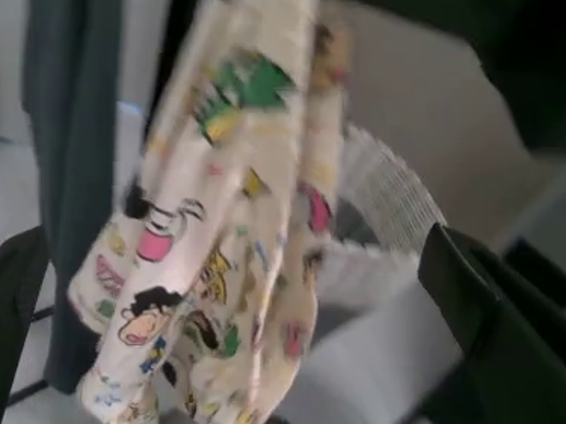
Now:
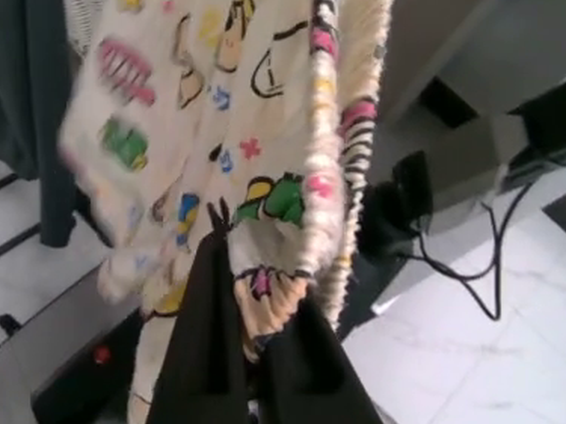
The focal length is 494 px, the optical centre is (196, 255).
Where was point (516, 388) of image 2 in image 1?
out of view
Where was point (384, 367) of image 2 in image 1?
out of view
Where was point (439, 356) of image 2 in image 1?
out of view
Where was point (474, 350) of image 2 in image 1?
out of view
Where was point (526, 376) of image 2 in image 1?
out of view
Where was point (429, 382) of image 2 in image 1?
out of view
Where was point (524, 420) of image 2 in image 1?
out of view
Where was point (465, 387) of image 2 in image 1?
out of view
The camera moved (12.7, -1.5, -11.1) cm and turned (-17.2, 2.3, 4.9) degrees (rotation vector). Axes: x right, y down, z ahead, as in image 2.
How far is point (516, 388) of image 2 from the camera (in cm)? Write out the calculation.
Match in image 1: out of view, so can't triangulate
Depth: about 135.8 cm
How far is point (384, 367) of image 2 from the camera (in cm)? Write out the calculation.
Match in image 1: out of view, so can't triangulate
Depth: about 127.5 cm
